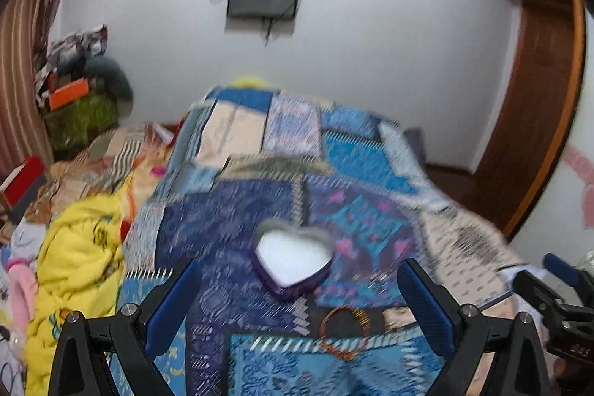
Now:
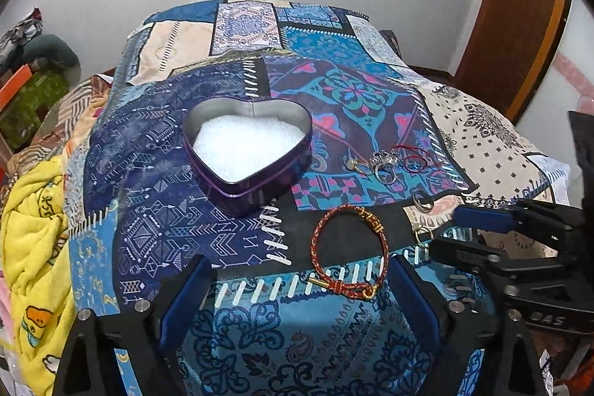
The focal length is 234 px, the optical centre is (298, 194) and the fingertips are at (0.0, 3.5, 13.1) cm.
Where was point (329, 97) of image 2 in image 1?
[350, 225]
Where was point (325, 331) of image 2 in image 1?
[321, 372]
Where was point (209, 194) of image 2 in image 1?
[263, 283]
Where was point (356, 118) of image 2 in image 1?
[366, 243]
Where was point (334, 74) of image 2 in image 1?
[358, 203]
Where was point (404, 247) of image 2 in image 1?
[378, 334]
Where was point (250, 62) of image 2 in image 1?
[297, 185]
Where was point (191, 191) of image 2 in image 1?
[251, 279]
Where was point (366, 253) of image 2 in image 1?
[353, 335]
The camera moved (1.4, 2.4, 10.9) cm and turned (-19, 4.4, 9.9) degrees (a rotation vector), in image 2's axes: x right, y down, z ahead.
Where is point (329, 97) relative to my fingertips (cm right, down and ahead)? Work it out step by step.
Match in image 1: (350, 225)
Lens distortion: too large to triangulate
Depth ≈ 22.4 cm
Right of the camera ≈ 3.1 cm
Down from the camera ≈ -9.8 cm
From the fingertips = (right, down, depth) − fingertips = (3.1, -9.8, 22.4) − (0.0, 3.5, 13.1) = (3.1, -13.3, 9.3) cm
Is that point where the fingertips would close? no
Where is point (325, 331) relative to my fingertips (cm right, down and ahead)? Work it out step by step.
Match in image 1: (321, 372)
Lens distortion: too large to triangulate
Depth ≈ 11.1 cm
Right of the camera ≈ 1.4 cm
Down from the camera ≈ 7.5 cm
From the fingertips = (right, down, depth) − fingertips = (1.4, 7.5, 11.1) − (0.0, 3.5, 13.1) = (1.4, 4.0, -2.0) cm
Is that point where the fingertips would close? no
